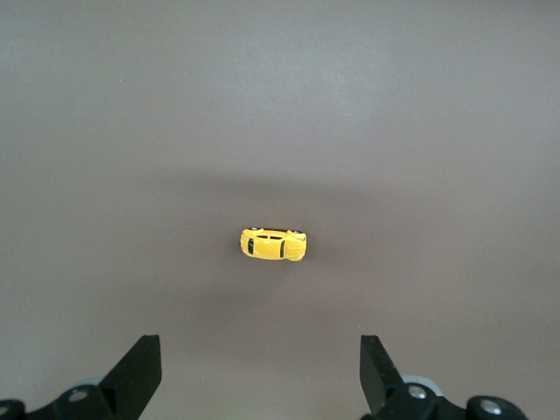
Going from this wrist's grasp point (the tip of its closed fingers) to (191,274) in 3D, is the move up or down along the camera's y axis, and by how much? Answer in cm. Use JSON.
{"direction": "down", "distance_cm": 4.2}

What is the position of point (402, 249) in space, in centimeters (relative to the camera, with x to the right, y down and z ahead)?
(19.7, 5.9, 55.5)

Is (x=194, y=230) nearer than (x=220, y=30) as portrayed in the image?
No

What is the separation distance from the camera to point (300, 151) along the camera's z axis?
523 mm

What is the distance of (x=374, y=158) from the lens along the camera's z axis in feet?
1.707

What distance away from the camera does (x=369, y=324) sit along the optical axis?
0.591m

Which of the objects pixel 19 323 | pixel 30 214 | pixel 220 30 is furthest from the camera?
pixel 19 323

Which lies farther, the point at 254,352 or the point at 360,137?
the point at 254,352

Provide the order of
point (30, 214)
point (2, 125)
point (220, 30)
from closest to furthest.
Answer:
1. point (220, 30)
2. point (2, 125)
3. point (30, 214)

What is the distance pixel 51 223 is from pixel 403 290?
0.608 m

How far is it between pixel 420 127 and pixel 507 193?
6.95 inches

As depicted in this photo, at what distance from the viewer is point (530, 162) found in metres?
0.511

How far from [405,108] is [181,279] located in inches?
17.92

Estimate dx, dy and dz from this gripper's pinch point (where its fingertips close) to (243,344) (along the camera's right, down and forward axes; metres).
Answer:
(-0.060, 0.174, 0.448)

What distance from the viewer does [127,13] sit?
1.580ft

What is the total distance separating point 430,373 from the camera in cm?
61.1

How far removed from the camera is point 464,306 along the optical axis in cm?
57.6

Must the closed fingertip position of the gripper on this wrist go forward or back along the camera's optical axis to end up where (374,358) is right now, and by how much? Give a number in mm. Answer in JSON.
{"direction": "back", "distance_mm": 35}

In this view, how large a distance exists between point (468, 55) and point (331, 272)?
0.383 metres

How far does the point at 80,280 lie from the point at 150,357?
549 millimetres

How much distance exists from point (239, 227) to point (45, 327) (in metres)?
0.418

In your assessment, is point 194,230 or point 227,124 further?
point 194,230

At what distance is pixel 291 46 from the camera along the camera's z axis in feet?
1.588

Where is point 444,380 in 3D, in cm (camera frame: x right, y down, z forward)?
(29.5, 30.4, 61.4)

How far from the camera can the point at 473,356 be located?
599 millimetres

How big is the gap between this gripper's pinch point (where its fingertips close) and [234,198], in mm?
397

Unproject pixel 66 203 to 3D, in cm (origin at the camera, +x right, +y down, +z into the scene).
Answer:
(-36.0, -1.7, 55.9)
